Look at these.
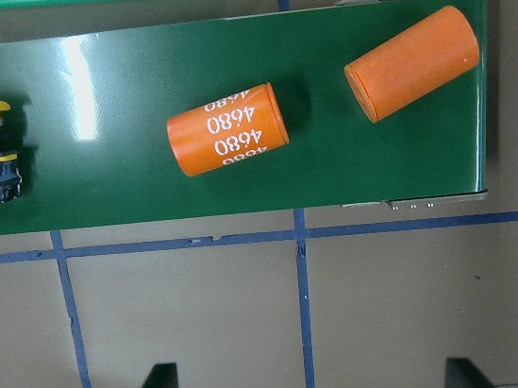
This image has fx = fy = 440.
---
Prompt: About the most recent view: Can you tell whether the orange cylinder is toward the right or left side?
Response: right

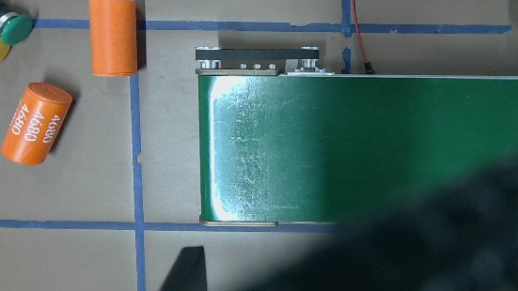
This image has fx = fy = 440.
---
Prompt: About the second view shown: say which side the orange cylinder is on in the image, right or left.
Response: left

